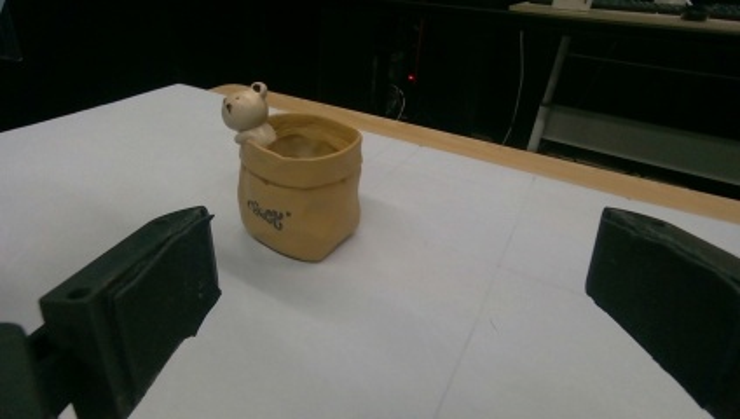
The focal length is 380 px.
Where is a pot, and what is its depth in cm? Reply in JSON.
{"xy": [299, 187], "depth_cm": 21.7}
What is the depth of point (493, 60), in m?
1.527
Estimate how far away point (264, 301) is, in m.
0.222
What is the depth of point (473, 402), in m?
0.176
